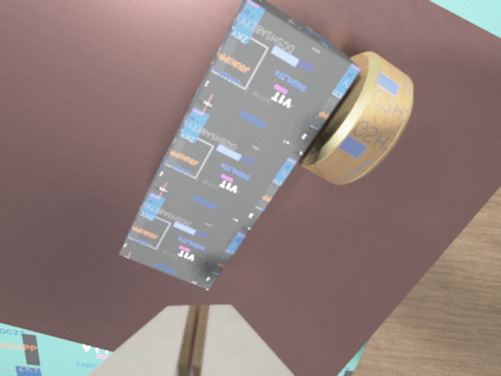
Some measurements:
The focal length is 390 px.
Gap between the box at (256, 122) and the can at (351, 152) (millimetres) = 9
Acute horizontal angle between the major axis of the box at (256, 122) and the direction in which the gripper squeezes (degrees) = 61
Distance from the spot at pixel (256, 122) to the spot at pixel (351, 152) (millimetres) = 59
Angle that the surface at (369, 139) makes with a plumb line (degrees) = 86
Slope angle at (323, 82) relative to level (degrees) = 0
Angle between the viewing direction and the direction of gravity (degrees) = 30
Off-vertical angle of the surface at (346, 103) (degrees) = 0
